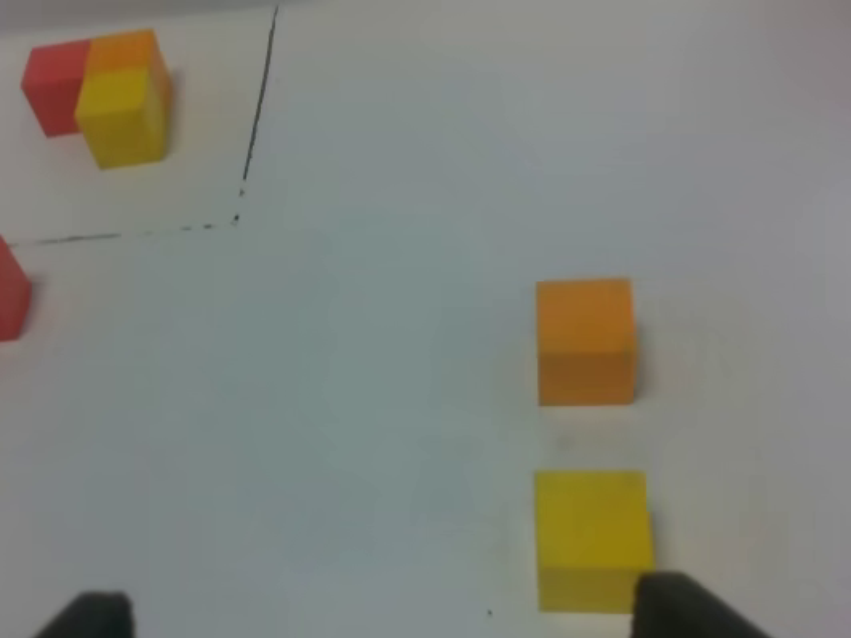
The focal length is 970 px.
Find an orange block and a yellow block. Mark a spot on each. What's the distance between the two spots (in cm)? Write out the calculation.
Orange block: pixel (586, 341), depth ≈ 40.8 cm
Yellow block: pixel (592, 538), depth ≈ 35.3 cm
Gap across the image ≈ 7.4 cm
Depth gap = 40.8 - 35.3 = 5.5 cm
Total distance = √(gap across the image² + depth gap²) = √(7.4² + 5.5²) = 9.2 cm
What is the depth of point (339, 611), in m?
0.391
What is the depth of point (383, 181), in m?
0.556
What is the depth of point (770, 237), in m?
0.486
